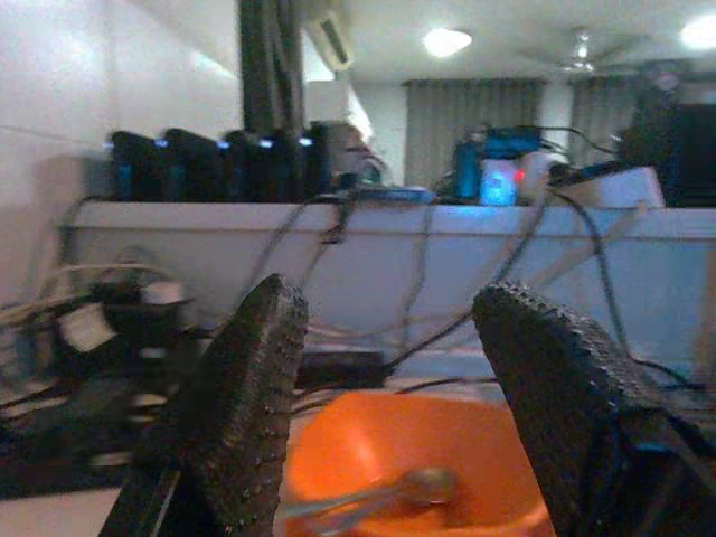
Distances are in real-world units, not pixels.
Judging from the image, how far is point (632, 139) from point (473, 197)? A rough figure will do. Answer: Around 342 millimeters.
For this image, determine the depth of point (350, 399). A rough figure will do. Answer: The camera is 424 millimeters from point (350, 399).
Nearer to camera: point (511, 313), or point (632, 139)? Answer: Point (511, 313), by the look of it.
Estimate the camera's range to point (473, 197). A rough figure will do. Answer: 653 millimeters, roughly.
